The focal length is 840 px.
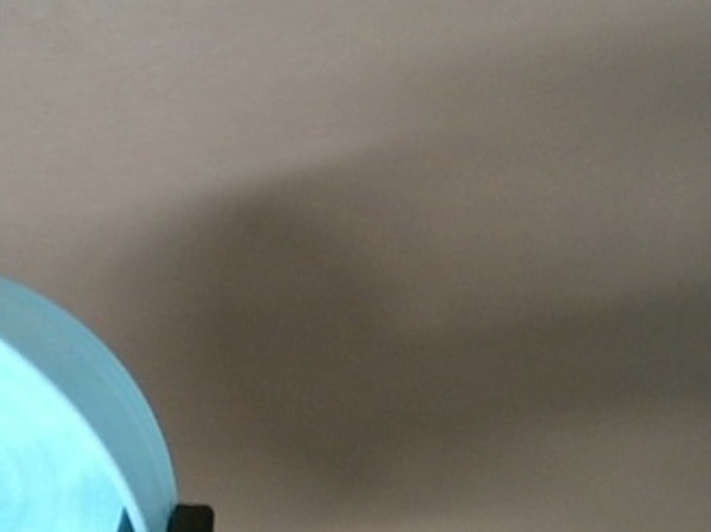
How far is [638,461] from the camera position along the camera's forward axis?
0.280 metres

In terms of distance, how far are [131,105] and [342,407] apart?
12.1cm

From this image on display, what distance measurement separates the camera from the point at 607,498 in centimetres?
28.4

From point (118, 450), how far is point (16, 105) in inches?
6.85

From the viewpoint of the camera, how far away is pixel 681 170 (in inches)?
9.96

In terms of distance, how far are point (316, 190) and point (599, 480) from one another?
0.425 ft

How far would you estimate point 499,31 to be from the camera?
246 mm

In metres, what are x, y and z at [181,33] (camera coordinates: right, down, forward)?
(-0.054, -0.072, 0.254)

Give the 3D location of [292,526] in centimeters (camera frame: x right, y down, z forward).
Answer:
(-2.3, 9.2, 29.9)

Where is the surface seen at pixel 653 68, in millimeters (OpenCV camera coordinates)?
(81, -55, 246)

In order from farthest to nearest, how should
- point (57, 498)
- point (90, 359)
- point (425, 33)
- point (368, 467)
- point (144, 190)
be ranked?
point (368, 467), point (144, 190), point (425, 33), point (57, 498), point (90, 359)

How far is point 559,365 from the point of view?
273 mm

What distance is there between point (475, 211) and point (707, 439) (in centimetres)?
10.0

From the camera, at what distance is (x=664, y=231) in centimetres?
25.9

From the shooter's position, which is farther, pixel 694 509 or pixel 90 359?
pixel 694 509

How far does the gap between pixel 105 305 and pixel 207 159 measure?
64 millimetres

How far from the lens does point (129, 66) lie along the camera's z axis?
258 millimetres

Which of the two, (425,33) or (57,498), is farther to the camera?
(425,33)

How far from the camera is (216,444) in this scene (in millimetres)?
293

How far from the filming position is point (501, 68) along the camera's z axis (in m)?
0.249

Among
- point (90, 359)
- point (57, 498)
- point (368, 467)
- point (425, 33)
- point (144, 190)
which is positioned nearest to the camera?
point (90, 359)

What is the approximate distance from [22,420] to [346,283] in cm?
12.3

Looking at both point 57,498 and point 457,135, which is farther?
point 457,135
